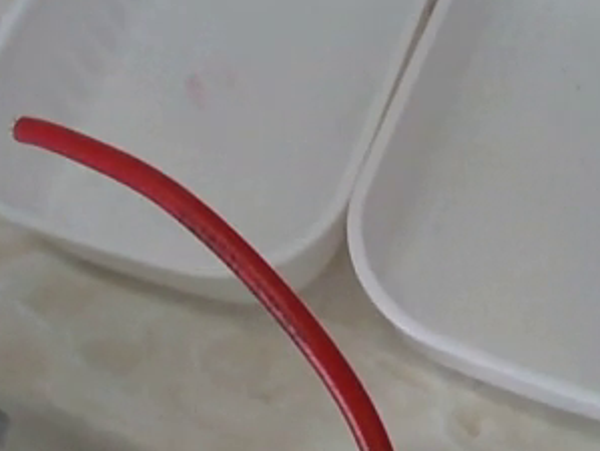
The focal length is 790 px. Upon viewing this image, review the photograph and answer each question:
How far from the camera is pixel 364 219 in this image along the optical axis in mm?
288

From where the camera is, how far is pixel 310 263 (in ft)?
1.012

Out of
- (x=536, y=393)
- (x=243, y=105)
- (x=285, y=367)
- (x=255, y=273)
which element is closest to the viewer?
(x=255, y=273)

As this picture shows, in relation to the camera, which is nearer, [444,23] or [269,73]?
[444,23]

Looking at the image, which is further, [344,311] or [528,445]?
[344,311]

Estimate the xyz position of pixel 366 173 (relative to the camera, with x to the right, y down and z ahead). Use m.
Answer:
(0.025, -0.019, 0.293)

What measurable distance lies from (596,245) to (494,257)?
46 millimetres

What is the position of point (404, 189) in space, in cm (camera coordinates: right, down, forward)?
(4.6, -1.5, 34.2)

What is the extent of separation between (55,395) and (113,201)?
9.1cm

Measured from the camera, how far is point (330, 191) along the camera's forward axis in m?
0.362

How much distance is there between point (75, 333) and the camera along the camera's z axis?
35.2 centimetres

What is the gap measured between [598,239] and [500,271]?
4.7cm

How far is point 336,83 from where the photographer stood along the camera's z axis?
38.9 cm

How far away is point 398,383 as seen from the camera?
0.325 m

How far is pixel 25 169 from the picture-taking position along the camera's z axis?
35.9 centimetres

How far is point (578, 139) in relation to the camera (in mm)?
361

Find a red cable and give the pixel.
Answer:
(247, 271)

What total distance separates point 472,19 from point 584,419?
0.190 meters
